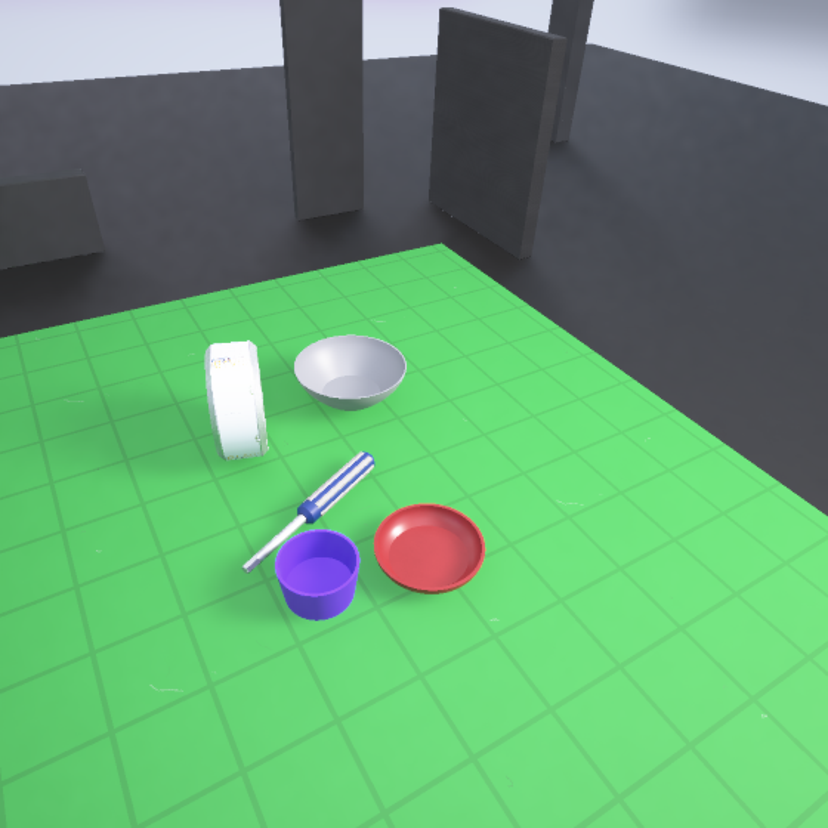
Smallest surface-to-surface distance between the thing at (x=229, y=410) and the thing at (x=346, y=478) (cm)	4.8
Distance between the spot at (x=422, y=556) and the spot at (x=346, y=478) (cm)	8.0
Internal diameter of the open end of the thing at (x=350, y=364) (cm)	8.9
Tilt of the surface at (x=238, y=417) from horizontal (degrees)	69
